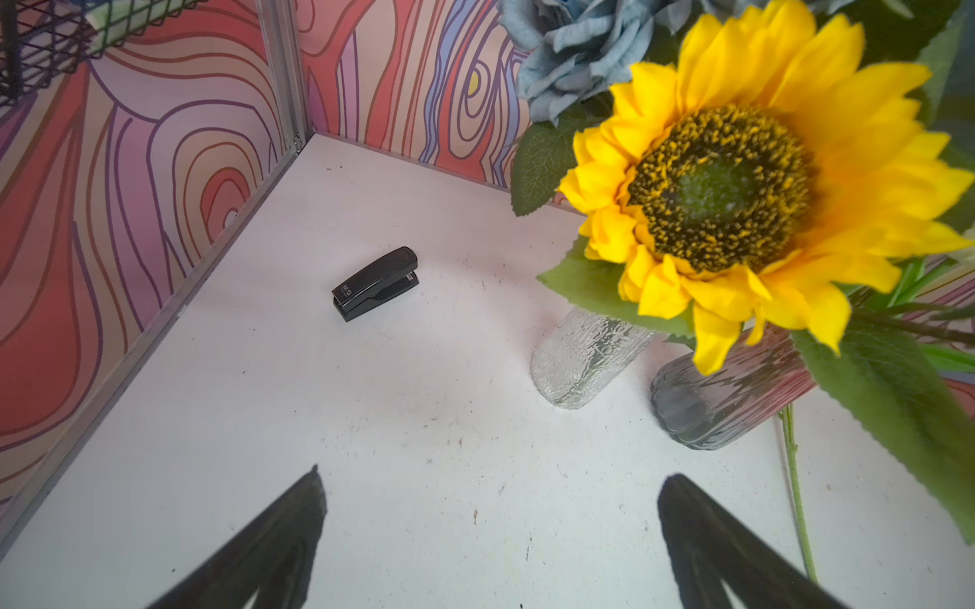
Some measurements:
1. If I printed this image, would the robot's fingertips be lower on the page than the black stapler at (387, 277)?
Yes.
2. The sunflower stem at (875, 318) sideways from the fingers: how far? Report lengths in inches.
7.0 inches to the right.
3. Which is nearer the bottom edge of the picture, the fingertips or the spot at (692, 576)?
The spot at (692, 576).
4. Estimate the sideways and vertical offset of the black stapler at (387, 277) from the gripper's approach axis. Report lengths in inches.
4.6 inches to the left, 2.6 inches down.
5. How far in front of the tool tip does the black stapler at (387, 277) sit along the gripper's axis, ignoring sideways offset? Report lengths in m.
About 0.296 metres.
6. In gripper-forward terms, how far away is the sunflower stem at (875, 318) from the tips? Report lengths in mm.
Approximately 74 millimetres.
